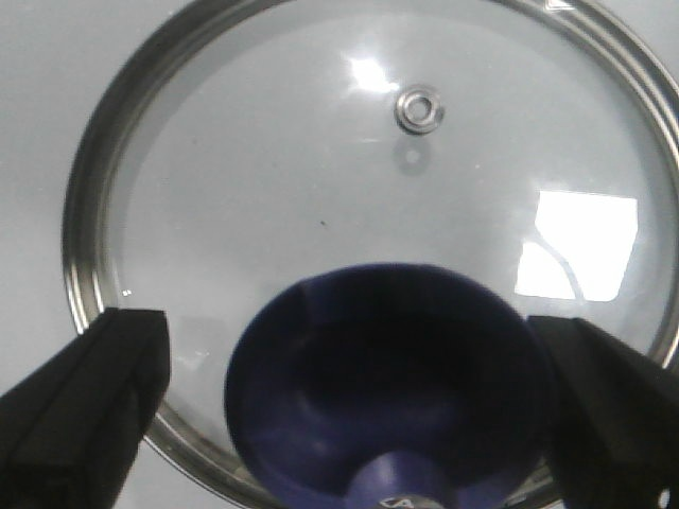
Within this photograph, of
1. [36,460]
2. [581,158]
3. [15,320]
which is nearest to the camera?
[36,460]

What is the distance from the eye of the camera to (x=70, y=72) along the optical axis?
0.450 feet

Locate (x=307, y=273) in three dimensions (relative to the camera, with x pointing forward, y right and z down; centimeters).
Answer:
(15.3, -1.0, 1.2)

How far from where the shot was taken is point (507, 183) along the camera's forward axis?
14.2 centimetres

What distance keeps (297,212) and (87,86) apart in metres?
0.064

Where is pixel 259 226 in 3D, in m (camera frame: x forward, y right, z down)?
(0.149, -0.023, -0.001)

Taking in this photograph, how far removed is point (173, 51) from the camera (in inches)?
5.20

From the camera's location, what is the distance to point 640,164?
13.9 centimetres

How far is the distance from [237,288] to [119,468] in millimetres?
78

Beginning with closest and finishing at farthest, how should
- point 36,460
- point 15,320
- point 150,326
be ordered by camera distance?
1. point 36,460
2. point 150,326
3. point 15,320

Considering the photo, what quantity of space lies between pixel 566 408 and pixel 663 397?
15 mm

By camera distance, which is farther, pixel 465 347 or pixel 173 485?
pixel 173 485

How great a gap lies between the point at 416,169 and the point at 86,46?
91 millimetres

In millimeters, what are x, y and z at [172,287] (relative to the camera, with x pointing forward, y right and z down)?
(157, -51, 17)

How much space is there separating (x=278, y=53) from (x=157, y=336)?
7.7 centimetres

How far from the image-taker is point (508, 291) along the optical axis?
0.153 m

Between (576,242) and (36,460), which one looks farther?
(576,242)

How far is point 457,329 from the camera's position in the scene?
0.312 feet

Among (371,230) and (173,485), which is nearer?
(371,230)

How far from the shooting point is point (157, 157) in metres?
0.144

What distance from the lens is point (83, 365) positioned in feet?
0.275

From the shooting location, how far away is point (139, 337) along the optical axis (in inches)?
3.60
